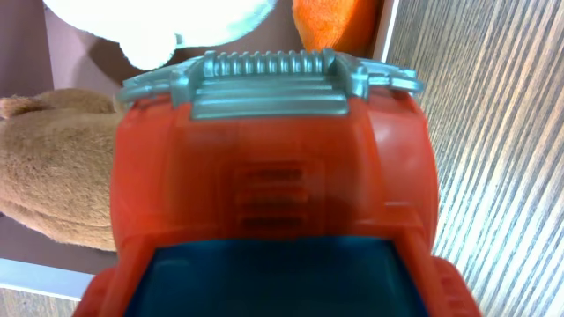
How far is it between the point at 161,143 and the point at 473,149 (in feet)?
0.606

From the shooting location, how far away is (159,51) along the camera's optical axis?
123 millimetres

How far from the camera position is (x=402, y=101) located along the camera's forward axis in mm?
77

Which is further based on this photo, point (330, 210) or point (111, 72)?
point (111, 72)

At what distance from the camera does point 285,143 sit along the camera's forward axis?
0.063 meters

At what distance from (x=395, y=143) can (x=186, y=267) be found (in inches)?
2.18

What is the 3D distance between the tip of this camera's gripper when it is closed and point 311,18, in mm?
84

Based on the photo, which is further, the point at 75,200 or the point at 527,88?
the point at 527,88

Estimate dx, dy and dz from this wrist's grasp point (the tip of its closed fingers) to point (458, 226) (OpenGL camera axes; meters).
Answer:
(0.121, -0.013, -0.099)

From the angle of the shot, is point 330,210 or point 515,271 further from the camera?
point 515,271

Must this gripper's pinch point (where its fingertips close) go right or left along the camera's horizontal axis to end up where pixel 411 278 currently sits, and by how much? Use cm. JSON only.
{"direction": "right", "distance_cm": 2.7}

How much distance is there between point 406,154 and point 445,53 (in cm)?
12.6

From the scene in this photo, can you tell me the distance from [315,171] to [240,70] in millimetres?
35

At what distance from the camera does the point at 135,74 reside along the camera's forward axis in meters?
0.182

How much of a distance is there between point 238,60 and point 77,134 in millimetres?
90

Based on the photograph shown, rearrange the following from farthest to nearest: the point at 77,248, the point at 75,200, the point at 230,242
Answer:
the point at 77,248, the point at 75,200, the point at 230,242

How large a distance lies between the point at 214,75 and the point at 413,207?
61 mm

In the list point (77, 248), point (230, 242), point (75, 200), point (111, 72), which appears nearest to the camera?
point (230, 242)

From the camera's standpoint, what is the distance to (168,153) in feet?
0.210

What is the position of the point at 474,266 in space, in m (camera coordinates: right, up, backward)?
(0.137, -0.077, -0.203)

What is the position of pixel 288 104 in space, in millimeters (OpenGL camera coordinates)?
(1, 13, -68)

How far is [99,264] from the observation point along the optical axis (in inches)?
5.59

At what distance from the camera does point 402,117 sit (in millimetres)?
71

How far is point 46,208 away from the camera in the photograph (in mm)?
114

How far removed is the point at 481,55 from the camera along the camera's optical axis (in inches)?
6.31

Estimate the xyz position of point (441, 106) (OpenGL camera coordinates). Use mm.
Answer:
(95, 32, -171)

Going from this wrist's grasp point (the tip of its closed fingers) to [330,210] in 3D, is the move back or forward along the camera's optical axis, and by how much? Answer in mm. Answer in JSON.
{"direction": "back", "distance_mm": 30}
